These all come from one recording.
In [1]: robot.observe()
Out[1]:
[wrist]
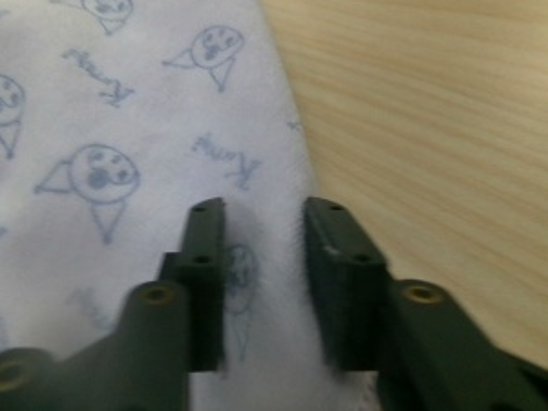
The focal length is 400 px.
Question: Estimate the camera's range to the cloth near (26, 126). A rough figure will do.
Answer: 0.14m.

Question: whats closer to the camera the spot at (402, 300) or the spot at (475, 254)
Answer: The spot at (402, 300).

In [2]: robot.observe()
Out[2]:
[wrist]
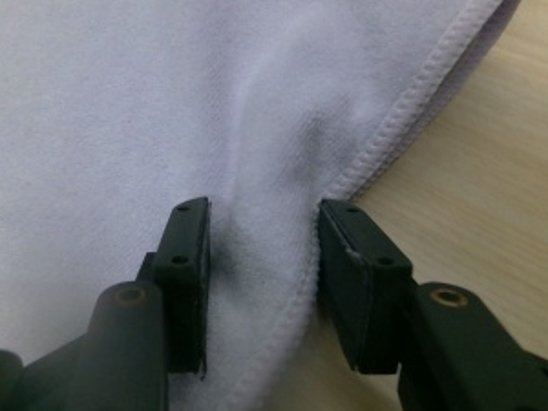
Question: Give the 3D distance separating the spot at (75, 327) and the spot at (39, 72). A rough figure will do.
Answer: 0.11m.

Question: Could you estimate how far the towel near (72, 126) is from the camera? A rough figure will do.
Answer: 0.15m.

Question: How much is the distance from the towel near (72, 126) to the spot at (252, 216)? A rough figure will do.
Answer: 0.09m.

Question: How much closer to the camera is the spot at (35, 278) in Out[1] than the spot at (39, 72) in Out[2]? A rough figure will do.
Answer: 0.06m.

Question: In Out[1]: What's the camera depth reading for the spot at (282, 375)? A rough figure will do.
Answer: 0.09m.

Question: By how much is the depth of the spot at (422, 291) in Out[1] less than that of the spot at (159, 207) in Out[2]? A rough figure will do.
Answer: 0.05m.

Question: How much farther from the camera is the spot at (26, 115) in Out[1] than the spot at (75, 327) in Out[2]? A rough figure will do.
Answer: 0.03m.

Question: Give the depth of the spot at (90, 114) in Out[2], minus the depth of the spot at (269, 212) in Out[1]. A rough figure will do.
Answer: 0.04m.

